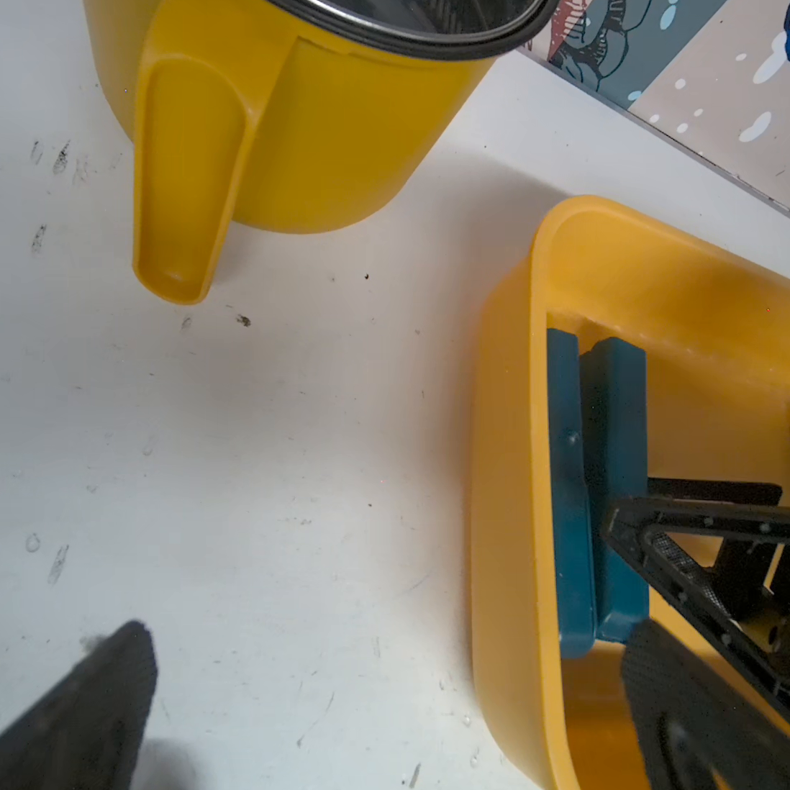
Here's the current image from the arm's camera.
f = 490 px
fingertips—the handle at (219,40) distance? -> Around 131 millimetres to the handle.
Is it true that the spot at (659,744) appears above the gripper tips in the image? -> No.
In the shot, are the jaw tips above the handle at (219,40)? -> No.
